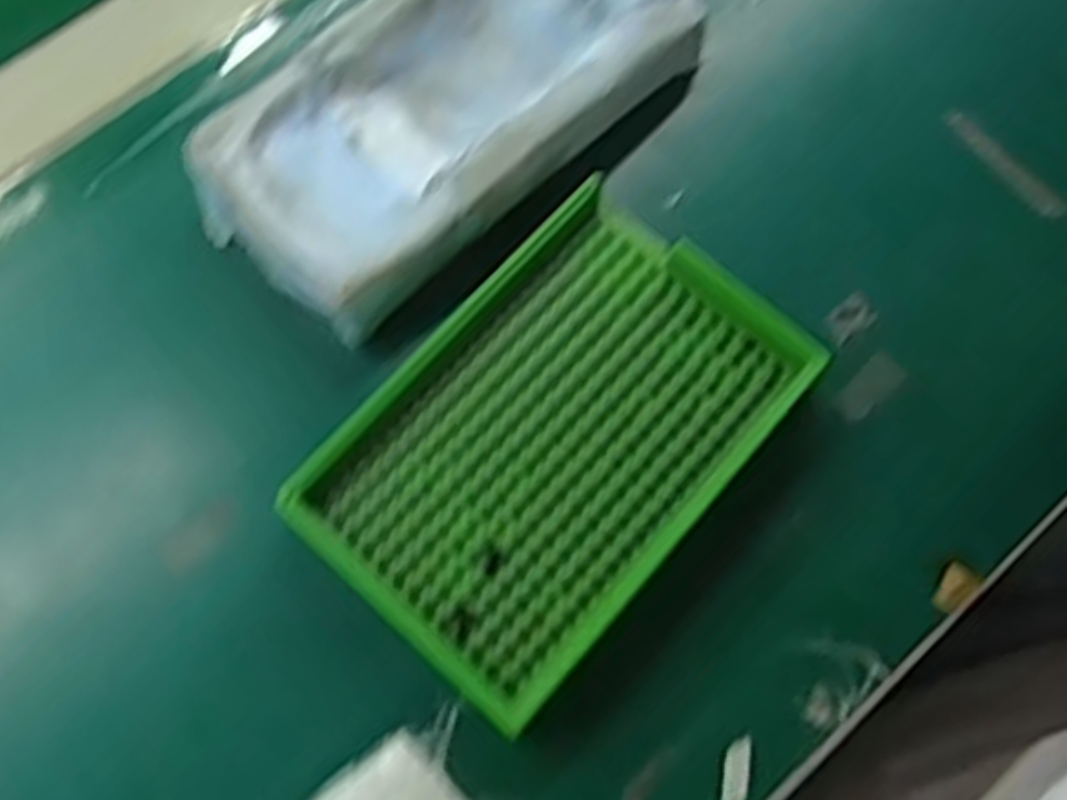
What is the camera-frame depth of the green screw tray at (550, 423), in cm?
33.6
